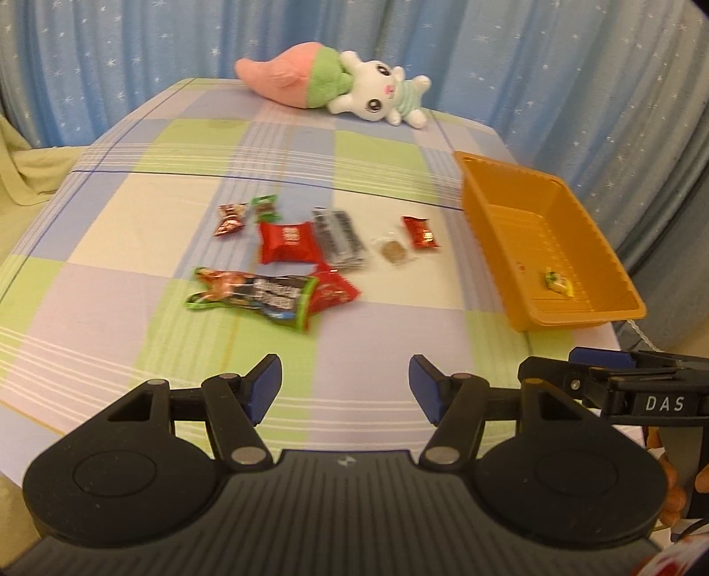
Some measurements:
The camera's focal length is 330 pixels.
- viewer distance to the grey sachet: 33.2 cm
- true width of the grey sachet: 4.1 cm
- distance camera to the red candy: 37.1 cm
- larger camera distance the long green-and-black packet or the square red pack: the square red pack
- viewer distance to the counter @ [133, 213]: 33.9 cm
